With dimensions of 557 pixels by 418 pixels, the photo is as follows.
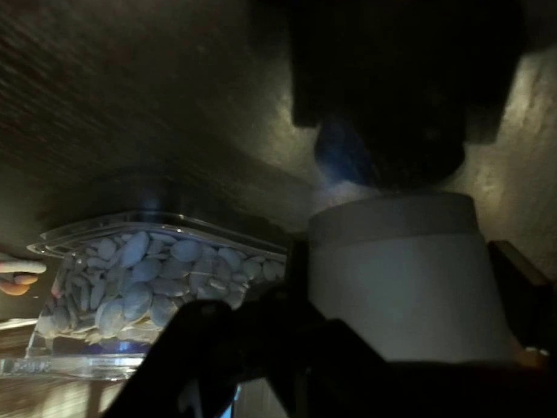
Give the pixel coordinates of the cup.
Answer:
(406, 302)

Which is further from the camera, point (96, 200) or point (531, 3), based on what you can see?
point (96, 200)

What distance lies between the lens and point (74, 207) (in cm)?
21.3

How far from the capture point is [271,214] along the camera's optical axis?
207 millimetres

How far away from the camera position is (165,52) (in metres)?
0.10

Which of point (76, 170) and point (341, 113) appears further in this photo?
point (76, 170)

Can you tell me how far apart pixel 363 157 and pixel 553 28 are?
0.224ft

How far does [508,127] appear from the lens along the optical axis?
4.75 inches

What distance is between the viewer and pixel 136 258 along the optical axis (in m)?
0.23

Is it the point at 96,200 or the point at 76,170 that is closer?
the point at 76,170

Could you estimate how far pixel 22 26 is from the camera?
97 mm

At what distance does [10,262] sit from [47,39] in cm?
28.1

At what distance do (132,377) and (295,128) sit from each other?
7.6 cm

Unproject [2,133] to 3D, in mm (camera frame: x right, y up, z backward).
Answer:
(-84, 23, -145)

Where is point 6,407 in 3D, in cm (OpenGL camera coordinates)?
(-158.8, -116.7, -277.7)

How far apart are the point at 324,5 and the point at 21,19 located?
61mm

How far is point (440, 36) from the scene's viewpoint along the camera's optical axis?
89 millimetres

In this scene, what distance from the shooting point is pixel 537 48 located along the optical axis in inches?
3.54
